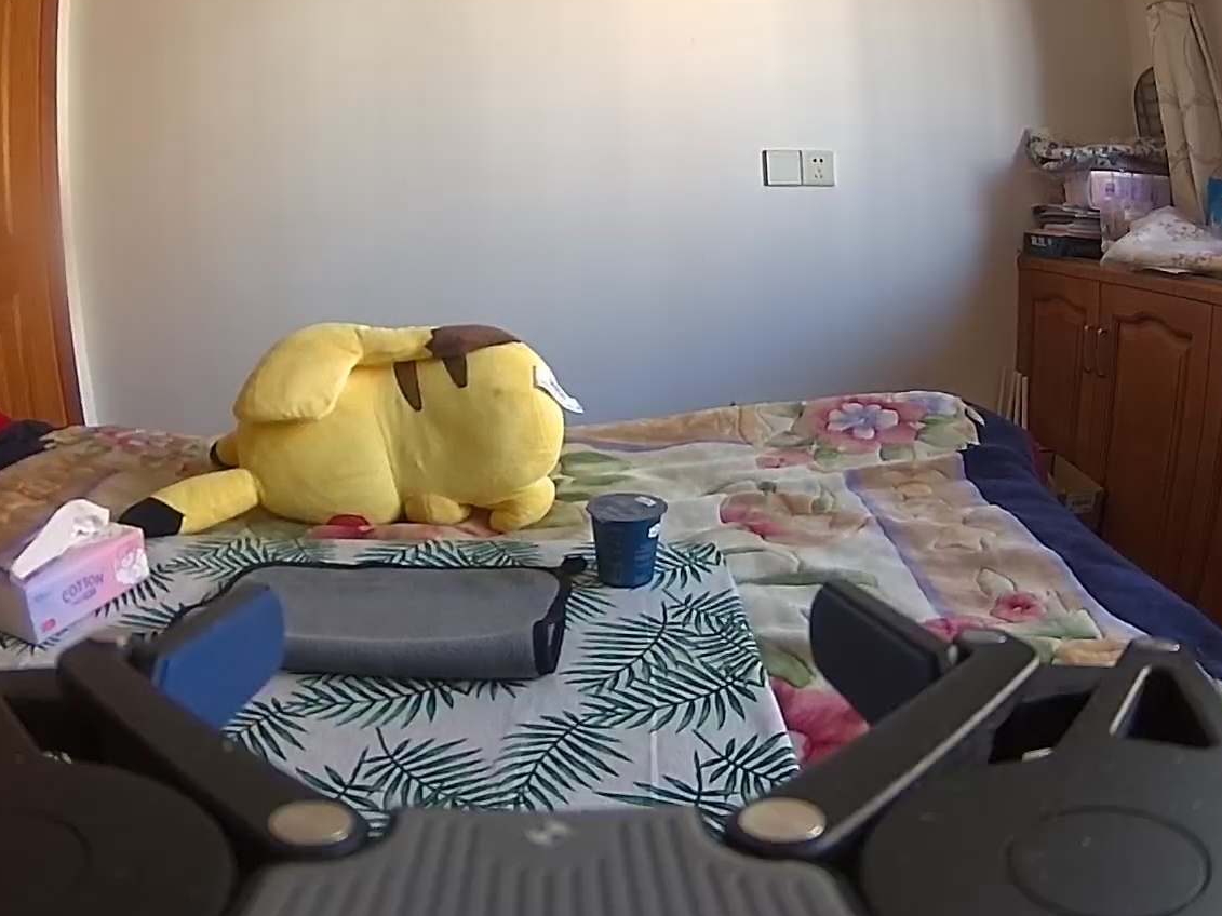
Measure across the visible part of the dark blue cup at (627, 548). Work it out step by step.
Actual size ≈ 8.0 cm
Opposite edges: (627, 494), (627, 587)
Size in pixels = 587 - 494 = 93 px
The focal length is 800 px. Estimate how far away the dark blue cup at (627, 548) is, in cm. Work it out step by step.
Distance from the camera = focal length · actual size / size in pixels = 800 · 8.0 / 93 = 68.8 cm
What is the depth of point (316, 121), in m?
1.837
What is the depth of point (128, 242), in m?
1.942
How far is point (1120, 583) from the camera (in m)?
0.601
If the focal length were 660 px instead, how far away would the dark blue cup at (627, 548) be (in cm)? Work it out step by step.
Distance from the camera = focal length · actual size / size in pixels = 660 · 8.0 / 93 = 56.8 cm
